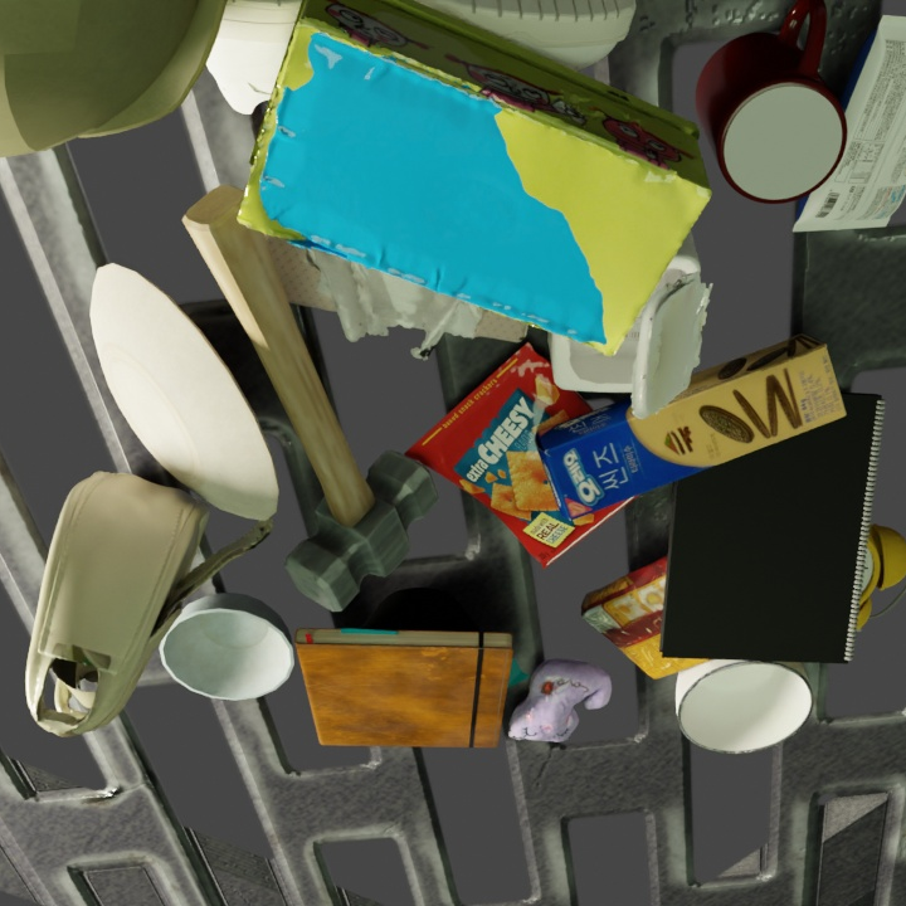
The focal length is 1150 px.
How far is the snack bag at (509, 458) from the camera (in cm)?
84.8
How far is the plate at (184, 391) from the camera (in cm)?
73.7
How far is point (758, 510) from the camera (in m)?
0.850
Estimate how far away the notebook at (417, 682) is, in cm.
94.7
